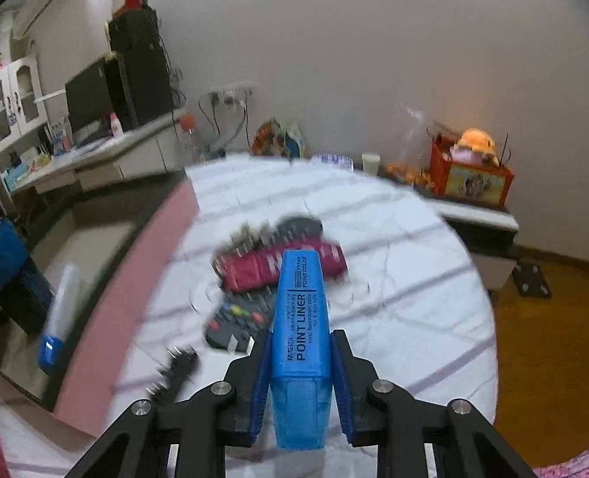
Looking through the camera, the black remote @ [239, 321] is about 18 cm away.
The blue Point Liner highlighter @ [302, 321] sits 11 cm from the camera.
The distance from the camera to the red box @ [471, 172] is 81 cm.
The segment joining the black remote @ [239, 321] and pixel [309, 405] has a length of 10 cm.
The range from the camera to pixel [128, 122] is 89 cm.
